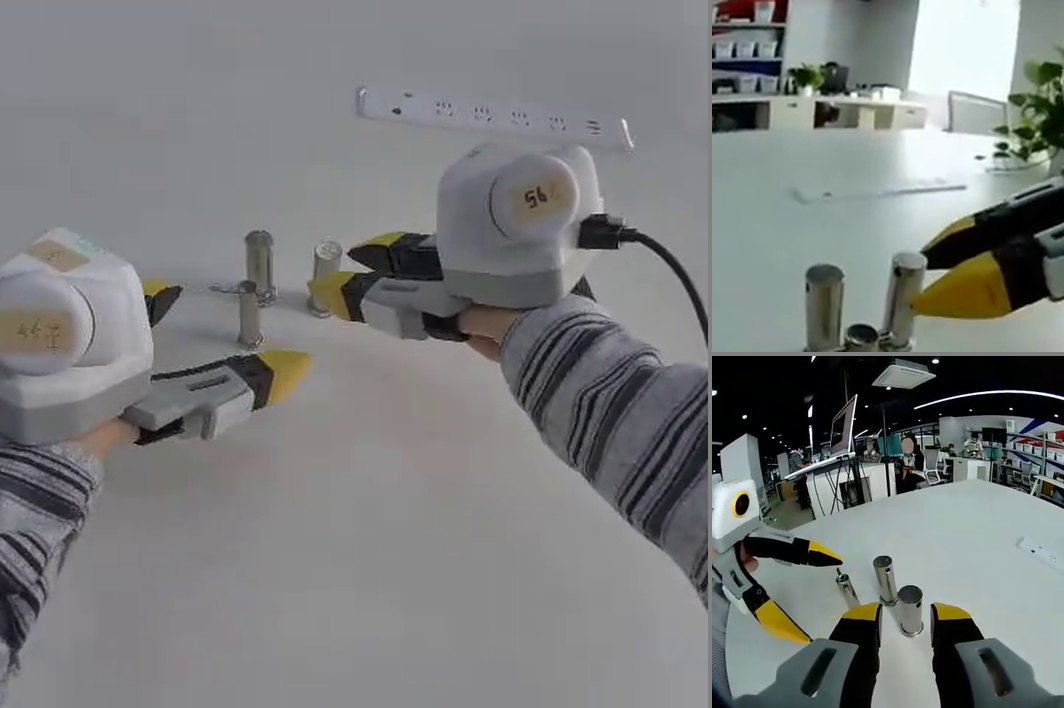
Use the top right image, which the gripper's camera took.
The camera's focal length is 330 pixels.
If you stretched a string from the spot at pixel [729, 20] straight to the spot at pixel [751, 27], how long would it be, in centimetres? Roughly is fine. roughly 37 cm
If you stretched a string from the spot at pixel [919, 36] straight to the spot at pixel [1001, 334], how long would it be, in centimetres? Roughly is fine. roughly 457 cm
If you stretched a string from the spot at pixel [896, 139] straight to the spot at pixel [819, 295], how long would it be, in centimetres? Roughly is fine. roughly 85 cm
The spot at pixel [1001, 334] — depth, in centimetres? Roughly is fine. roughly 21 cm
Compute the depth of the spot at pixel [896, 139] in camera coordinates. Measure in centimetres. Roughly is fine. roughly 98 cm
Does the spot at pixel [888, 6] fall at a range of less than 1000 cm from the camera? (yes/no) yes
